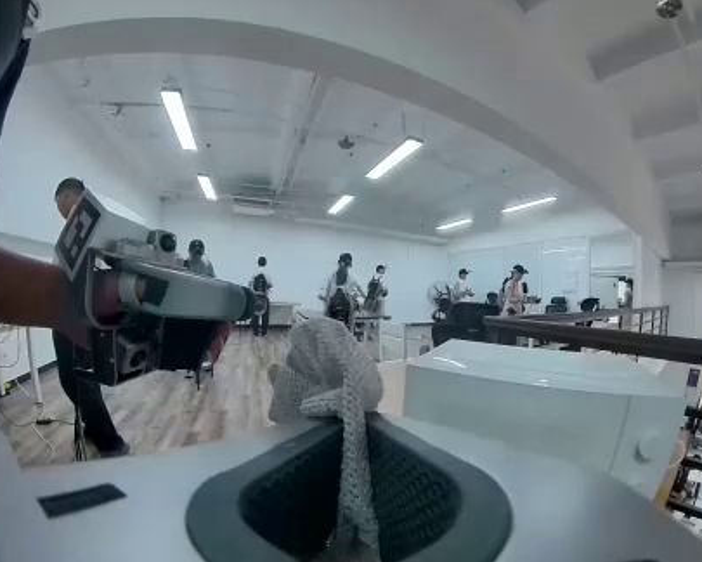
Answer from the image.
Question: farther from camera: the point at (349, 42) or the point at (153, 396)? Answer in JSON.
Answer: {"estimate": "point at (153, 396)"}

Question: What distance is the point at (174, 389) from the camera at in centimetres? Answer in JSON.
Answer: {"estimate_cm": 246}

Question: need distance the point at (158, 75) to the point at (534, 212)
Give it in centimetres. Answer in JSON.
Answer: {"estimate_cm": 694}

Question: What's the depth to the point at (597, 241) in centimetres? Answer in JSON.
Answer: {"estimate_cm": 396}

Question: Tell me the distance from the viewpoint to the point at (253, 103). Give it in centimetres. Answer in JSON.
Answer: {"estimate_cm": 290}

